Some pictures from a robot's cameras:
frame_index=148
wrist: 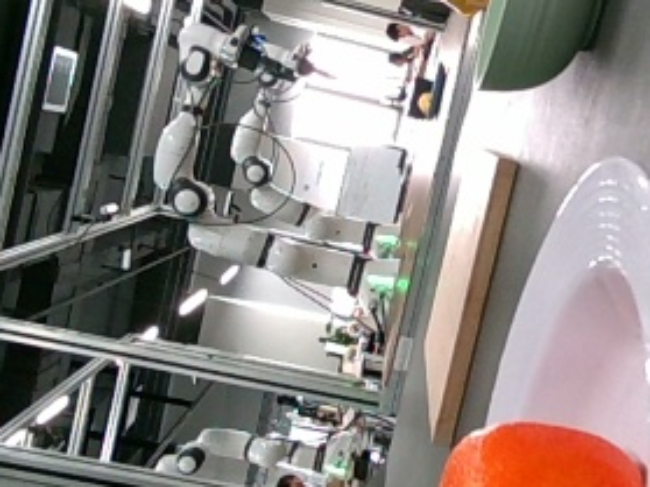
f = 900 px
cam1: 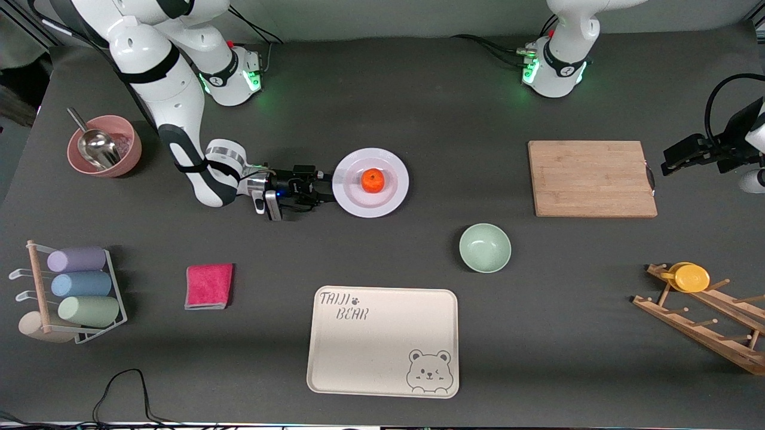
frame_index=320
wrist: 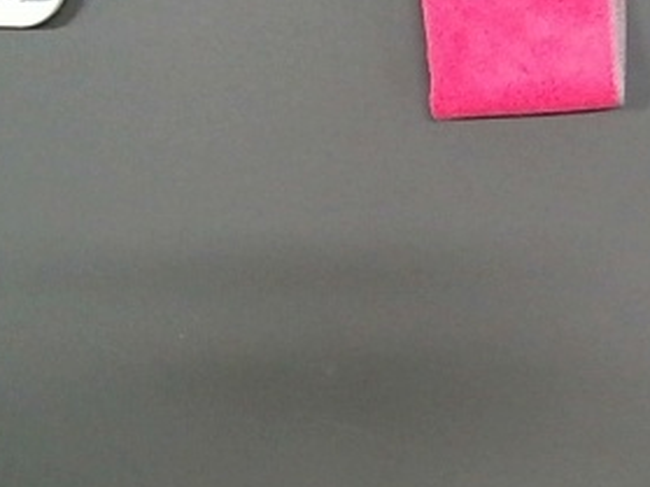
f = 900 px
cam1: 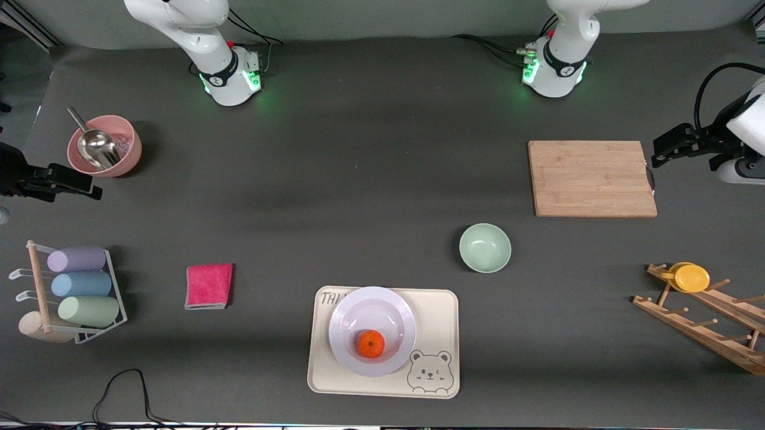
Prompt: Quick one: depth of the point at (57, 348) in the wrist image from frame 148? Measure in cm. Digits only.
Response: 214.5

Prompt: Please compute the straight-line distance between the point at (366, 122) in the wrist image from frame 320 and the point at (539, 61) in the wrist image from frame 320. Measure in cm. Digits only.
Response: 12.3

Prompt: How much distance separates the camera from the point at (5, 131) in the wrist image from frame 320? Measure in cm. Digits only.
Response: 67.7

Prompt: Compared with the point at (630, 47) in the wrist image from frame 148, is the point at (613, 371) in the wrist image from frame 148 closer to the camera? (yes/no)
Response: yes

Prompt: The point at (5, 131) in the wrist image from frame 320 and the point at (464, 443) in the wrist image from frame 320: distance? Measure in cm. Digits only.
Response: 38.8

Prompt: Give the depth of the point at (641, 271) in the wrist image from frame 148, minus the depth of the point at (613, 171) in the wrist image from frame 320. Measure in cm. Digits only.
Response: -34.8

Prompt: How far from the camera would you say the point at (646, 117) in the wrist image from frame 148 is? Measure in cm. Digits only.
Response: 35.2

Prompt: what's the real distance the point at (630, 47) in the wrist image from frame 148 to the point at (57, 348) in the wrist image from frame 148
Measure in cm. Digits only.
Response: 191.2

